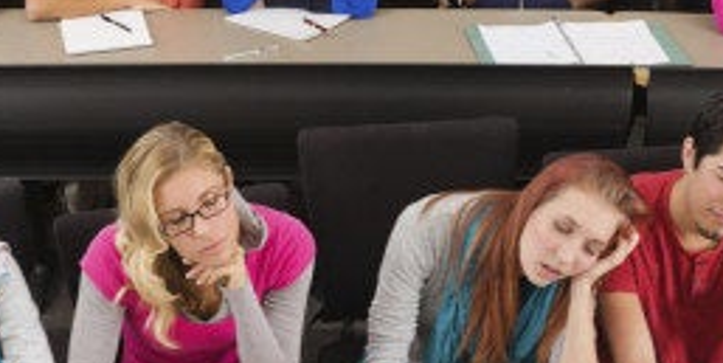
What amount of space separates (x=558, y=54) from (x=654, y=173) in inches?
31.0

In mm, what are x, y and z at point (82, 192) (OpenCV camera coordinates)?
(-767, 29, 3588)

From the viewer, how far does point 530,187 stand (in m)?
2.31

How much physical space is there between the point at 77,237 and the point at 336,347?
0.60 meters

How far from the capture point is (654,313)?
2.55m

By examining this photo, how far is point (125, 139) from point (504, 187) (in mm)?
985

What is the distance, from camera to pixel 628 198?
2233 mm

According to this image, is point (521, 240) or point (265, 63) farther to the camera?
point (265, 63)

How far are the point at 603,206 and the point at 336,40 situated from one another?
148 centimetres

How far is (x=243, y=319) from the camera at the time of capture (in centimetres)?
225

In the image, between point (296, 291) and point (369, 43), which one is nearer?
point (296, 291)

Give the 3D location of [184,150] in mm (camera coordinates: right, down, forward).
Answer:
(-300, -53, 2197)

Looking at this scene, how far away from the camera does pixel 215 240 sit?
7.28 feet

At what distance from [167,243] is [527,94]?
1202mm

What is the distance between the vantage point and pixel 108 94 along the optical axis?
3.18 meters

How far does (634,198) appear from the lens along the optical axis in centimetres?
225

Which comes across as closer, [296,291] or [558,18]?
[296,291]

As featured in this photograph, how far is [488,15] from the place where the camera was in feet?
12.0

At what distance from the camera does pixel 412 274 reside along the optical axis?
7.84ft

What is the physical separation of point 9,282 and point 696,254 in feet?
4.21

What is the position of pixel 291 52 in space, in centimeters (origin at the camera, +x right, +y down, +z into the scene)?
(-19, -35, 343)

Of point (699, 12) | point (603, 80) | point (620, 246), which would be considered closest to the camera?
point (620, 246)

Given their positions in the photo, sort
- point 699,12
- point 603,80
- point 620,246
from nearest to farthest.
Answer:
point 620,246 → point 603,80 → point 699,12
